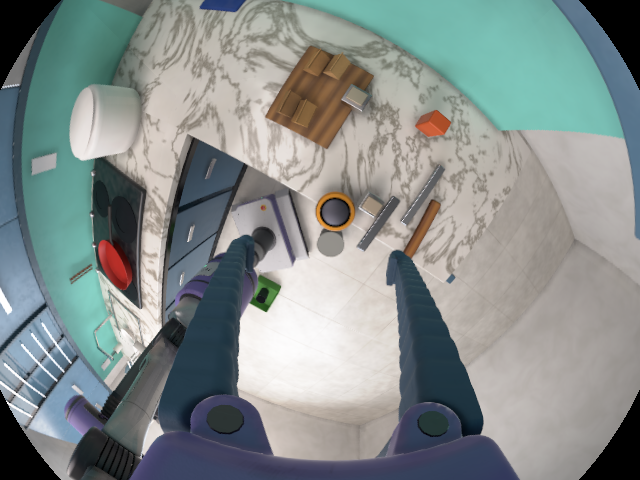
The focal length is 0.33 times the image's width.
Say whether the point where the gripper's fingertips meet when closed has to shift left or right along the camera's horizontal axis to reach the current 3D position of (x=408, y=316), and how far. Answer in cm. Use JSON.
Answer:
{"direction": "right", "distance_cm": 5.2}

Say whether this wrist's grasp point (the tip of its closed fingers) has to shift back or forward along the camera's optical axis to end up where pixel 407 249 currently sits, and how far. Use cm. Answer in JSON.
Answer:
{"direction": "forward", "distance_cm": 40.1}

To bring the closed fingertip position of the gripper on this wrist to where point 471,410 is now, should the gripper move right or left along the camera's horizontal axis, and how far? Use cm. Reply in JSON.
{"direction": "right", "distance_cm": 4.5}

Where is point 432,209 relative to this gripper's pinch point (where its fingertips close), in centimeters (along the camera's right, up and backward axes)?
(37.3, 12.8, -33.5)

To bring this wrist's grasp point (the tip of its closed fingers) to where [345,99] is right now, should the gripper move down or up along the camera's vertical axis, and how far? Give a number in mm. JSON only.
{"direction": "up", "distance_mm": 420}

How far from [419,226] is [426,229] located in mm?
28

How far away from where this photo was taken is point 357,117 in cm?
57.3

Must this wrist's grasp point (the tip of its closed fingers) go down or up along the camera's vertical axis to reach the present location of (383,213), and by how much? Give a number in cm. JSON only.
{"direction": "up", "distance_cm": 11.3}

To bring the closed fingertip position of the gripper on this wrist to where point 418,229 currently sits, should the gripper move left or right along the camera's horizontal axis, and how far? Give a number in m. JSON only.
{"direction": "right", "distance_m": 0.333}

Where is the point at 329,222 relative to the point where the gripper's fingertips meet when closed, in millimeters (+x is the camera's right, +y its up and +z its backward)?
(27, 80, -354)

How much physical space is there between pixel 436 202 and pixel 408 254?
0.21 meters

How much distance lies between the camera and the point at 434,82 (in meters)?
0.49

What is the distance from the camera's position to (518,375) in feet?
4.78

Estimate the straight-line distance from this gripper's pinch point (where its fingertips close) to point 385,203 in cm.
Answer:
45.1

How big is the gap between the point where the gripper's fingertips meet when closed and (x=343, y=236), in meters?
1.44

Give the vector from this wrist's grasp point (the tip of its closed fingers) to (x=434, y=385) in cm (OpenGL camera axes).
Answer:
(3.8, -2.4, 24.7)

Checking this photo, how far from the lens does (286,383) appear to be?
2.75 m

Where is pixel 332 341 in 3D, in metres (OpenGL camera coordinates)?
(0.142, -1.156, -2.235)

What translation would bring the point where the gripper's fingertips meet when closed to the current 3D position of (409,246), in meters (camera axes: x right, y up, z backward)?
(0.310, 0.004, -0.395)

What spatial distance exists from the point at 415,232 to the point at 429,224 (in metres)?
0.06
